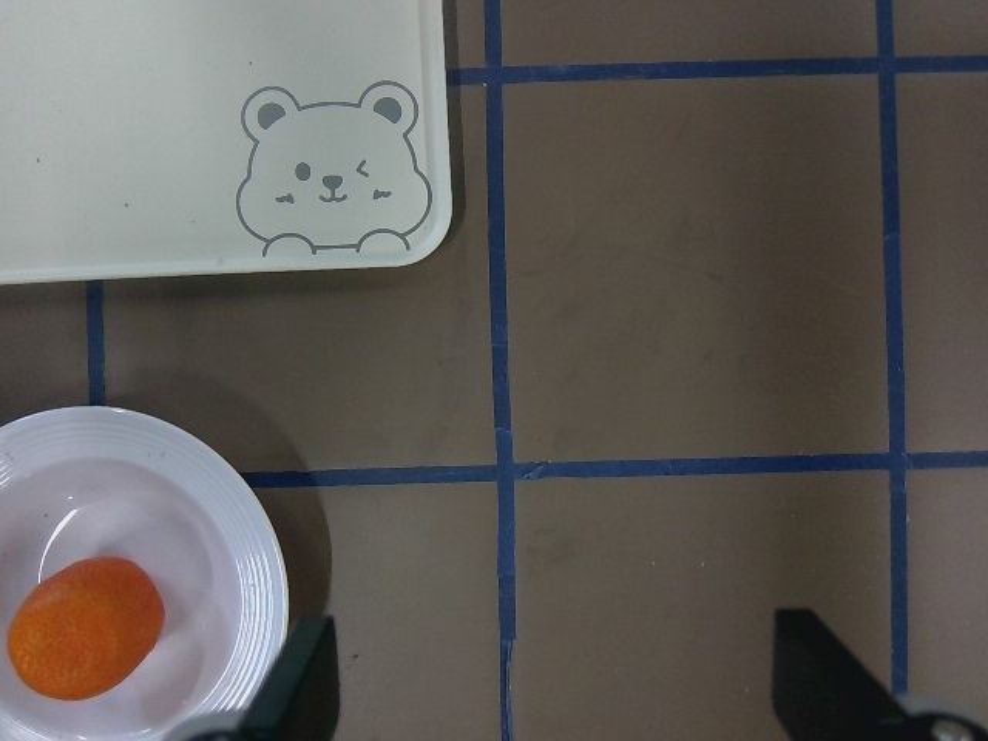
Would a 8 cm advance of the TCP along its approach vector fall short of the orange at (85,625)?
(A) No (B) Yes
(B) Yes
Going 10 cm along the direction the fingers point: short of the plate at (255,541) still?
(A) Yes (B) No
(A) Yes
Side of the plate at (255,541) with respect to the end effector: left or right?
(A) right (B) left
(B) left
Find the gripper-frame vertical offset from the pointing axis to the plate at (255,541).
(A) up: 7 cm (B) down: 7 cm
(B) down: 7 cm
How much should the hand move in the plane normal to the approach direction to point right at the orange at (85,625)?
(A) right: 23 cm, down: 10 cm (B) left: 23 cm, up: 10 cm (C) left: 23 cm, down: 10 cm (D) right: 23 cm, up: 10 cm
(C) left: 23 cm, down: 10 cm
